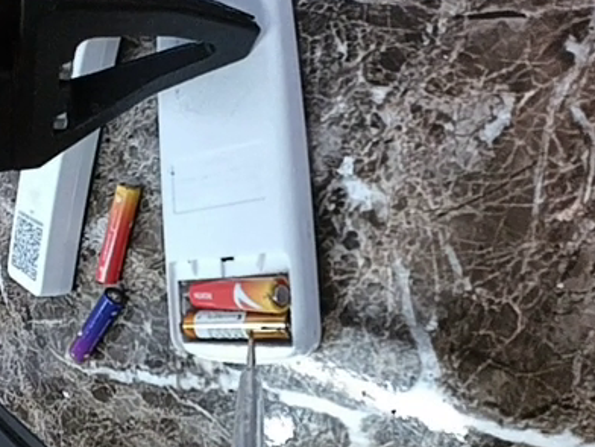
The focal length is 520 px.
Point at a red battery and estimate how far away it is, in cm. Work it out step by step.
Pixel: (126, 195)
Endpoints: (105, 285), (129, 187)
Size in pixels = sqrt((129 - 105)^2 + (285 - 187)^2) = 101 px
Real size: about 4.3 cm
Depth = focal length * real size / size in pixels = 520 * 4.3 / 101 = 22.1 cm
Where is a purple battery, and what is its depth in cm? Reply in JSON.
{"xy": [110, 306], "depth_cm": 21.6}
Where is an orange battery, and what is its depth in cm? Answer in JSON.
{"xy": [245, 294], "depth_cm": 15.9}
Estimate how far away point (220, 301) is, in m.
0.165
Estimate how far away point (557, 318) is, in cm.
12.0
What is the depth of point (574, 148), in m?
0.116
